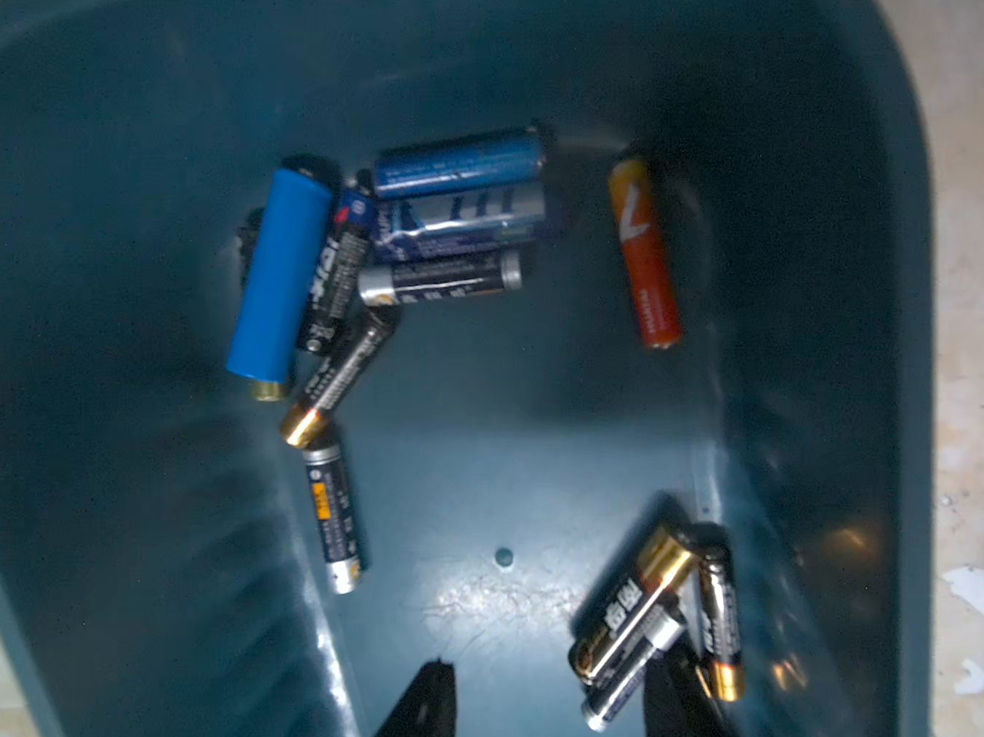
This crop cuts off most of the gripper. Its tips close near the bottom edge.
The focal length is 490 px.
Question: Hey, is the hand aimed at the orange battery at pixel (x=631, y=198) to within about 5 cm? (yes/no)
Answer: no

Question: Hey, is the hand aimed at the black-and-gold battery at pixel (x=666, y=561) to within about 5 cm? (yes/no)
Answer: yes

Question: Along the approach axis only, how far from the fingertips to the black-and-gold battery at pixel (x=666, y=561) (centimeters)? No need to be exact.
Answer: 5 cm

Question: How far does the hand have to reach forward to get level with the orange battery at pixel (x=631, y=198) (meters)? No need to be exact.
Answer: 0.07 m

